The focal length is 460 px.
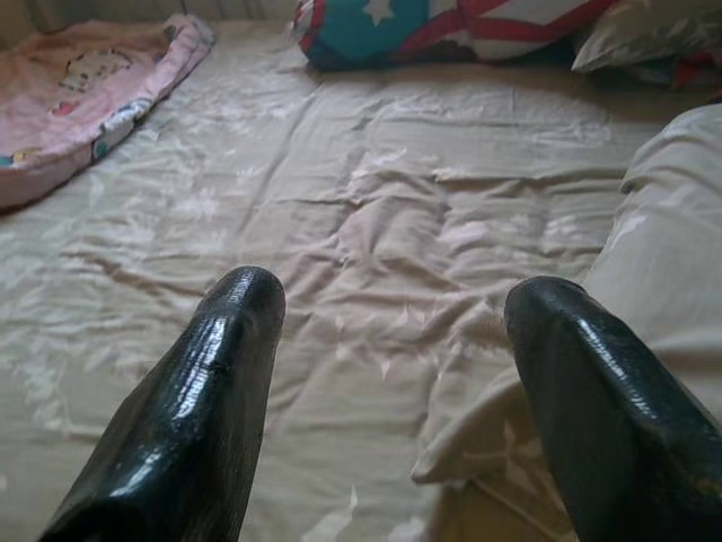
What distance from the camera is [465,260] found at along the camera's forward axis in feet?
1.969

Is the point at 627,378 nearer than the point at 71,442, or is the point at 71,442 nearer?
the point at 627,378

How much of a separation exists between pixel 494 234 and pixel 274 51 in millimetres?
892

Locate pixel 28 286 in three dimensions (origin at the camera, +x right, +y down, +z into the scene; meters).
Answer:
(-0.458, 0.019, 0.619)

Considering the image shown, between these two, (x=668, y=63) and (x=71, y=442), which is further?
(x=668, y=63)

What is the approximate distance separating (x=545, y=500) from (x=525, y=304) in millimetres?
327

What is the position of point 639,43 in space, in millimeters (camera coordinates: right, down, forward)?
(473, -395, 786)

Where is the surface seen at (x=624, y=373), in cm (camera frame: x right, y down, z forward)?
(3.7, 1.4, 6.5)

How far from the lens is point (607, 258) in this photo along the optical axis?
0.478 meters

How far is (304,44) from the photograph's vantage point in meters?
1.060

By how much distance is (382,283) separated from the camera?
1.888 ft

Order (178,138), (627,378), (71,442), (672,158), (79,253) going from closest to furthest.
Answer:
(627,378)
(71,442)
(672,158)
(79,253)
(178,138)

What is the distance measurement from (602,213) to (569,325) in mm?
649

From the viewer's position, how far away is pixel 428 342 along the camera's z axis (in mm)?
502

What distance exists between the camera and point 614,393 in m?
0.064

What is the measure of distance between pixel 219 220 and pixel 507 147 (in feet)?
1.617

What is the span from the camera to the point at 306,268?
609mm

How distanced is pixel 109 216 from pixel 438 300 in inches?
21.53

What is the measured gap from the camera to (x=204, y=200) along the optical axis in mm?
747

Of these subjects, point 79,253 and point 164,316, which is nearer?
point 164,316

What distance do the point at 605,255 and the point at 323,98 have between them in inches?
27.37

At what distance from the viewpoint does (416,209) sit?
2.254 feet

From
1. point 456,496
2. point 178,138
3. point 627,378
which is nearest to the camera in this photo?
point 627,378
